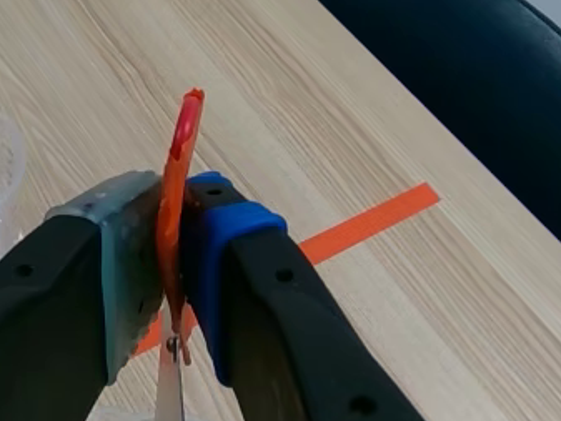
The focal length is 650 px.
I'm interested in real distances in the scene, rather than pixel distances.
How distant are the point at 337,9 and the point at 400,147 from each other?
184mm

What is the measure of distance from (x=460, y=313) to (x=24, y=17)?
0.421 m

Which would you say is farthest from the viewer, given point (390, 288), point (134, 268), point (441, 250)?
point (441, 250)

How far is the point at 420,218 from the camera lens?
510 mm

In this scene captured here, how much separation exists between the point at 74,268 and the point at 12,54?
478 millimetres

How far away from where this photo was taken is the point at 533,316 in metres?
0.481

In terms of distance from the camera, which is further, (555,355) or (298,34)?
(298,34)

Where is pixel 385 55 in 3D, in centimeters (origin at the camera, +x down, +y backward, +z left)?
(-14.9, -63.1, -10.0)

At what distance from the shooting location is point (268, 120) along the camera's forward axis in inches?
20.93

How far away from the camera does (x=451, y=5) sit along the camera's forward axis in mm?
602

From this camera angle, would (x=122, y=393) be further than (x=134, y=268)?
Yes

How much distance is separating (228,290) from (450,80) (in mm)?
546

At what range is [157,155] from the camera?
1.588 feet

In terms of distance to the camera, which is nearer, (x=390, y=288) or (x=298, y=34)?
(x=390, y=288)

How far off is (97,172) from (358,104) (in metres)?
0.236

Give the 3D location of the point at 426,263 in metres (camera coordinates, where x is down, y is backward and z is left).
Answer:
(0.039, -0.486, -0.106)

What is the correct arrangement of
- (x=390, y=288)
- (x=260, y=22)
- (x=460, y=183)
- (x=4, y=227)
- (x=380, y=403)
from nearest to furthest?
(x=380, y=403) → (x=4, y=227) → (x=390, y=288) → (x=460, y=183) → (x=260, y=22)

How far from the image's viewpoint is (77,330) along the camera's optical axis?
9.3 centimetres

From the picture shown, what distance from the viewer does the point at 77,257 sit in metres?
0.090

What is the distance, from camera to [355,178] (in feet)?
1.699

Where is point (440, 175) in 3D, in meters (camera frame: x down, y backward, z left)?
(-0.029, -0.542, -0.130)

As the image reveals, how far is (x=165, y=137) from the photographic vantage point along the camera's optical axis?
496 millimetres
